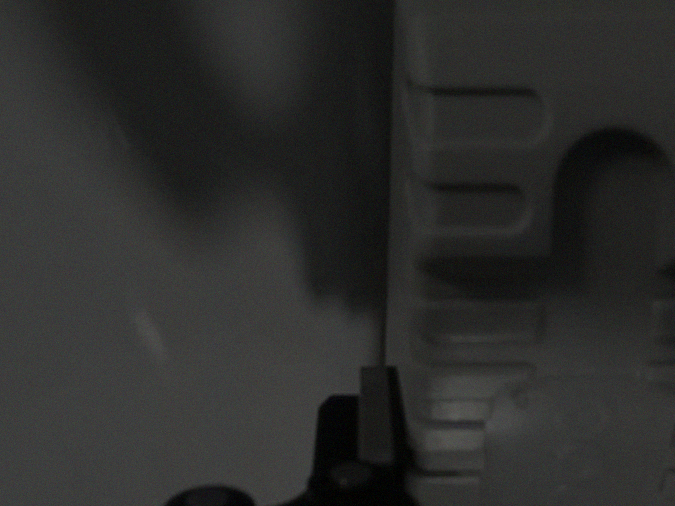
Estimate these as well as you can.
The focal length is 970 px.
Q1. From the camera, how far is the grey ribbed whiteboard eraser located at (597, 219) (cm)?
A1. 13.8 cm, roughly.

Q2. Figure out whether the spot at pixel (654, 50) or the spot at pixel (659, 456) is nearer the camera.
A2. That would be the spot at pixel (654, 50).

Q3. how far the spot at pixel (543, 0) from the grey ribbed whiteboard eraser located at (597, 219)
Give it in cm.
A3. I'd say 3.1 cm.

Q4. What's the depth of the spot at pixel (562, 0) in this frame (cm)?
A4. The spot at pixel (562, 0) sits about 13.4 cm away.

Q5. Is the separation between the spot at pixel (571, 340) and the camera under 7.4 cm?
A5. no

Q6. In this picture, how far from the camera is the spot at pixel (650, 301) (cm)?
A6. Maybe 14.2 cm.

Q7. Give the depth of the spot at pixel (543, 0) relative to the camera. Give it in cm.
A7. About 13.4 cm.

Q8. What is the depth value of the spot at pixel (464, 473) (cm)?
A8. About 15.1 cm.

